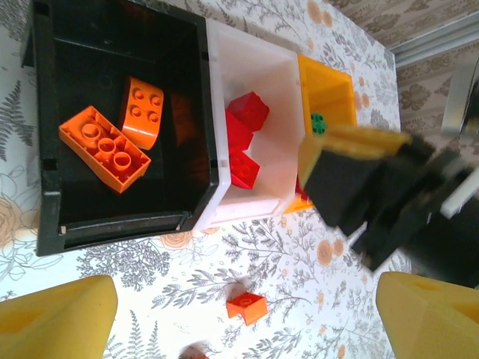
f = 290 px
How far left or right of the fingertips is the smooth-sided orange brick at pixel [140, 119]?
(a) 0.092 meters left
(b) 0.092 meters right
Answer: a
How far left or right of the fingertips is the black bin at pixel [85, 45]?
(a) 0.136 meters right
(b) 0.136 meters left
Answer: b
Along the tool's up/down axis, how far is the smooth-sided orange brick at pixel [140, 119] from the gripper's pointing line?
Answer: 0.008 meters up
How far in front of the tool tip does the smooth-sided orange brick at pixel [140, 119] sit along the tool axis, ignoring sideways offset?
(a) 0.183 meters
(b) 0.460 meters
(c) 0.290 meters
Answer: a
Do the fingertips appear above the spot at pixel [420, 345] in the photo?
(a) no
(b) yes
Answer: b
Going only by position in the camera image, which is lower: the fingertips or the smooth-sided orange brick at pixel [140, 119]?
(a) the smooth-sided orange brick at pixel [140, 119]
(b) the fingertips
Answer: b
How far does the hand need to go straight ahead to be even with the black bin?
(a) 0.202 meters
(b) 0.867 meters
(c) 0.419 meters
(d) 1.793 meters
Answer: a
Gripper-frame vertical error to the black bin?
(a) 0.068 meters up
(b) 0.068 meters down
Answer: a
